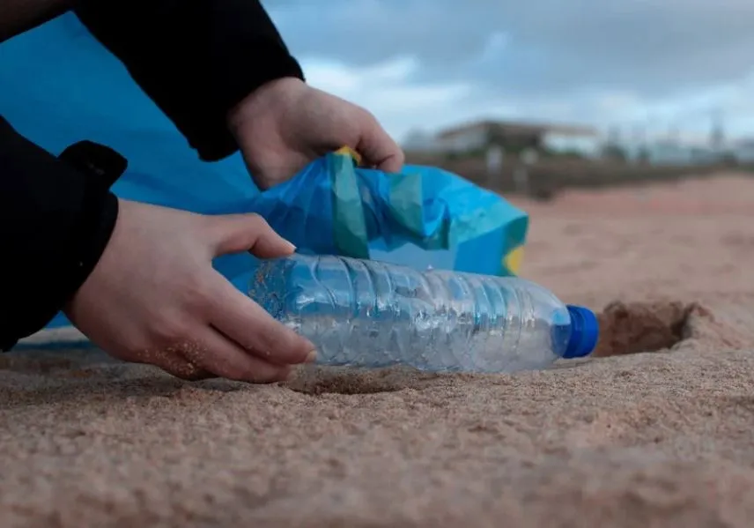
camera to the plastic water bottle seen at 421,315 distance pls
Answer:
79.0 cm
Is it more than 110 cm from the camera to the spot at 77,245? Yes or no?
Answer:
no
How far into the scene is the blue bottle cap seen at 581,332, counting from the camera?
Answer:
79.6 cm
